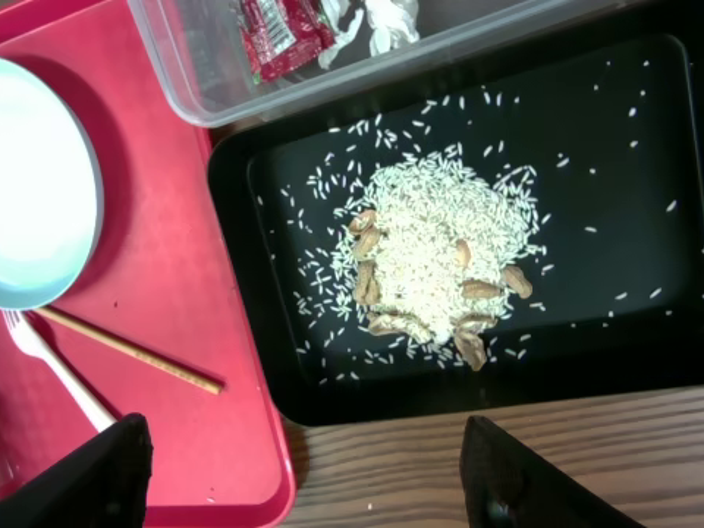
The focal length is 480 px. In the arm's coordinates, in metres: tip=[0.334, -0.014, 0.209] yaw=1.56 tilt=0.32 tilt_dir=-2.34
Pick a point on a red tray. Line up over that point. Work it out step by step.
Red tray: at (154, 292)
Spot straight below the gripper: (385, 250)
Gap right in the image ≈ -0.169 m
Gap up in the image ≈ -0.043 m
Image right, in the arm's axes = (cos(yaw), sin(yaw)) = (cos(1.56), sin(1.56)) = (0.011, 1.000)
Image up, in the arm's axes = (-sin(yaw), cos(yaw)) = (-1.000, 0.011)
Move = gap right * image right + gap up * image up = -0.169 * (0.011, 1.000) + (-0.043) * (-1.000, 0.011) = (0.041, -0.169) m
Target = tip + move = (0.334, -0.014) + (0.041, -0.169) = (0.375, -0.183) m
Length of the move = sqrt(0.041^2 + (-0.169)^2) = 0.174 m
Lined up already (within 0.02 m)? 0.174 >= 0.02, so no
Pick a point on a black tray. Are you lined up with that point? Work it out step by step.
Black tray: at (688, 336)
Spot straight below the gripper: (385, 250)
Gap right in the image ≈ 0.172 m
Gap up in the image ≈ -0.041 m
Image right, in the arm's axes = (cos(yaw), sin(yaw)) = (cos(1.56), sin(1.56)) = (0.011, 1.000)
Image up, in the arm's axes = (-sin(yaw), cos(yaw)) = (-1.000, 0.011)
Move = gap right * image right + gap up * image up = 0.172 * (0.011, 1.000) + (-0.041) * (-1.000, 0.011) = (0.043, 0.172) m
Target = tip + move = (0.334, -0.014) + (0.043, 0.172) = (0.377, 0.158) m
Length of the move = sqrt(0.043^2 + 0.172^2) = 0.177 m
Lined up (within 0.02 m)? 0.177 >= 0.02, so no
